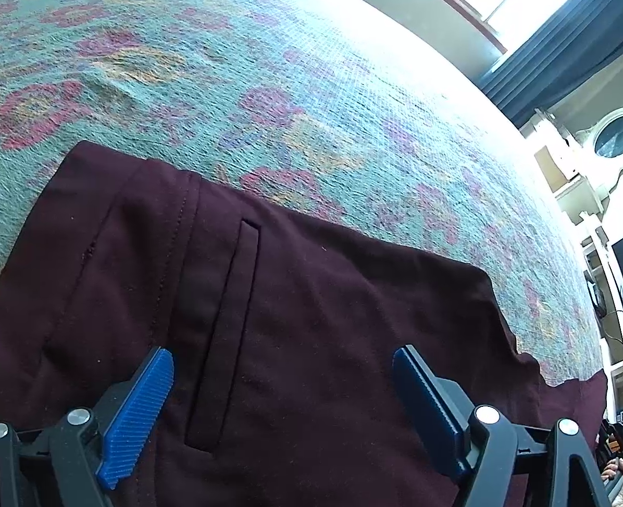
**camera to the pants @ (305, 332) distance pls**
It's about 14.5 centimetres away.

**camera to the surface at (138, 328) distance pls**
It's about 10.8 centimetres away.

**camera to the surface at (340, 277) distance pls**
It's about 17.1 centimetres away.

**camera to the surface at (427, 48) distance pls**
It's about 103.0 centimetres away.

**camera to the surface at (274, 79) distance pls**
It's about 27.6 centimetres away.

**camera to the surface at (521, 106) distance pls**
It's about 232.2 centimetres away.

